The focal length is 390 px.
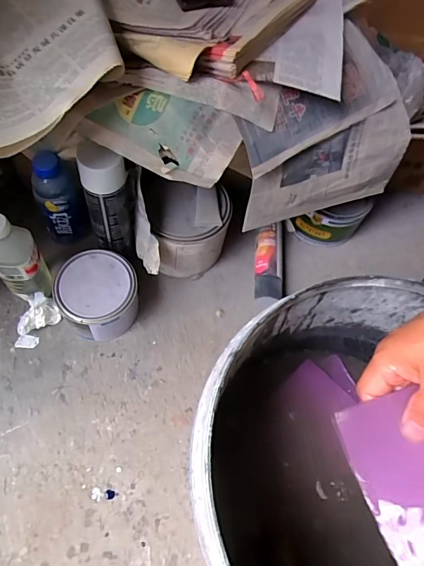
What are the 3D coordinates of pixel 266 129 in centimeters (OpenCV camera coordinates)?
(6.7, -19.1, 48.4)

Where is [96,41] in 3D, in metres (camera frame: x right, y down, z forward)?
(-0.120, -0.251, 0.389)

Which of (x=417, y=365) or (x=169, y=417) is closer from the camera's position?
(x=417, y=365)

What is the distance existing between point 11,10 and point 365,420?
560 millimetres

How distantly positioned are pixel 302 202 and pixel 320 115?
0.136 metres

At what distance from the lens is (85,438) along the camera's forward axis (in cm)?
62.3

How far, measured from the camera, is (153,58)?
0.455m

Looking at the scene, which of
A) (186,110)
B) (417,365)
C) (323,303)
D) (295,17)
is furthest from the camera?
(295,17)

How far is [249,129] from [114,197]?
0.218 meters

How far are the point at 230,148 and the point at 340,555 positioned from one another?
44.4cm

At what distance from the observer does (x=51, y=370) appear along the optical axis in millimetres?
661

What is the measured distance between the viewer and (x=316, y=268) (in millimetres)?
820

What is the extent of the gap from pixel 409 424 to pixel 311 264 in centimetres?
52.7

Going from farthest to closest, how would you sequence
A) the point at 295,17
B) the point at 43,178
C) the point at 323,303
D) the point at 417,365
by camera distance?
the point at 43,178 → the point at 295,17 → the point at 323,303 → the point at 417,365

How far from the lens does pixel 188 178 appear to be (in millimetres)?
483

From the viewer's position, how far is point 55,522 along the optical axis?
0.573m

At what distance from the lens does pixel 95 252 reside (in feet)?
2.172

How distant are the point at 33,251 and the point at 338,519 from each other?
0.522 m

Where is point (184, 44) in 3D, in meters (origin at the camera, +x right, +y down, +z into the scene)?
(-0.032, -0.274, 0.437)

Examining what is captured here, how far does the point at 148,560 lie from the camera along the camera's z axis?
567 millimetres

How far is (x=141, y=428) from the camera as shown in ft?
2.099

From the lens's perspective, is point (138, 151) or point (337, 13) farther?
point (337, 13)

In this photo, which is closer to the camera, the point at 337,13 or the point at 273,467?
the point at 273,467
